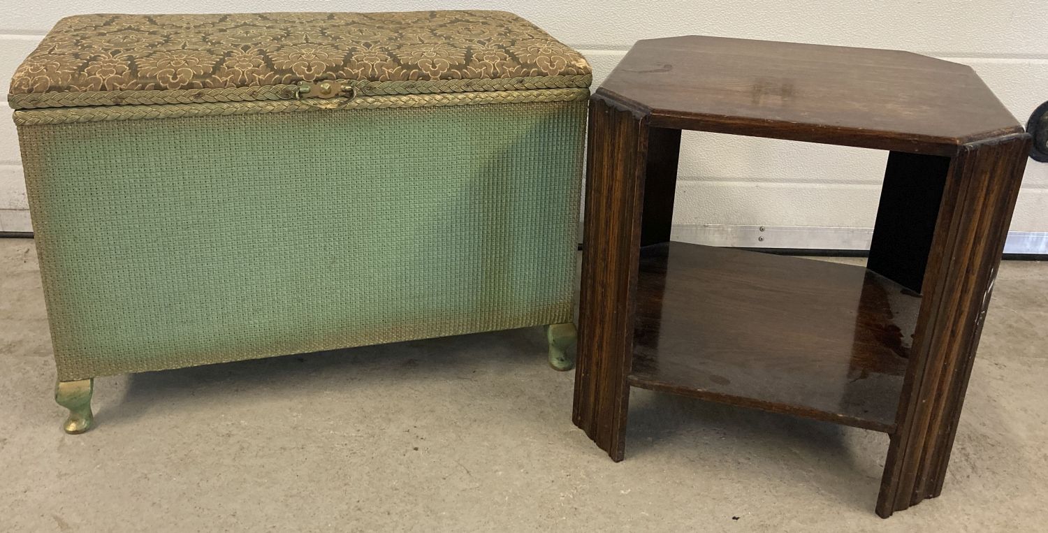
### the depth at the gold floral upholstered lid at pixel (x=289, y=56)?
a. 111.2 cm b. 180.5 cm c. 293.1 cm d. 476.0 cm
b

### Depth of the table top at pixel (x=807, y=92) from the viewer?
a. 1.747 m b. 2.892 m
a

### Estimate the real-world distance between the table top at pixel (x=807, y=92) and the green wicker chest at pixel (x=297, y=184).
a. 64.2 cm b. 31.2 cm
a

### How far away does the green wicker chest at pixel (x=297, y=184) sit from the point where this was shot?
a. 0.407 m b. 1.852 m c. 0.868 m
b

